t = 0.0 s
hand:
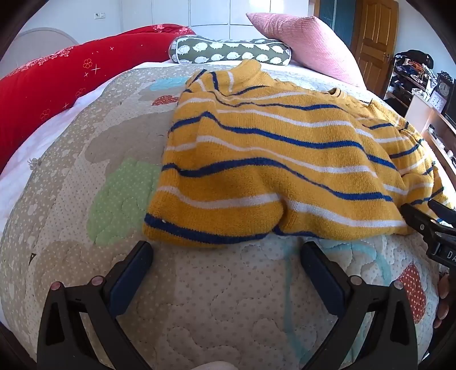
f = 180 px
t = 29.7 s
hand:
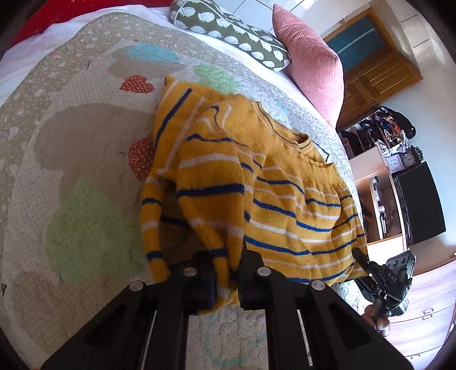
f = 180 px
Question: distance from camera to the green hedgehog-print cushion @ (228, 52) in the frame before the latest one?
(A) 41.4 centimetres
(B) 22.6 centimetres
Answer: (A) 41.4 centimetres

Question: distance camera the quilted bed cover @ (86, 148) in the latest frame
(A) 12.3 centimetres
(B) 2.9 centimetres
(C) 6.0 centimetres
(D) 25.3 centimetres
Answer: (A) 12.3 centimetres

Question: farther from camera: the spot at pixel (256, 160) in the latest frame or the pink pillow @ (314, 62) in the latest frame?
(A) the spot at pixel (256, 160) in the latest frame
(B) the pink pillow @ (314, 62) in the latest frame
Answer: (B) the pink pillow @ (314, 62) in the latest frame

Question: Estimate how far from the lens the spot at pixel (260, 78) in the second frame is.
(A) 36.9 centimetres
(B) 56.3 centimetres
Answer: (A) 36.9 centimetres

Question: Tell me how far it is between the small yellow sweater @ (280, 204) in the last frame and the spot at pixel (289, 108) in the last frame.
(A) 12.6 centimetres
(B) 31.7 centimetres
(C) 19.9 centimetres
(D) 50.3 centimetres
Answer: (B) 31.7 centimetres

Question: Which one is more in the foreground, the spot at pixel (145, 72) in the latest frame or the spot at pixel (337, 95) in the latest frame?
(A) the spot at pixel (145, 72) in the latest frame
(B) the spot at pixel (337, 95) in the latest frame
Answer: (A) the spot at pixel (145, 72) in the latest frame

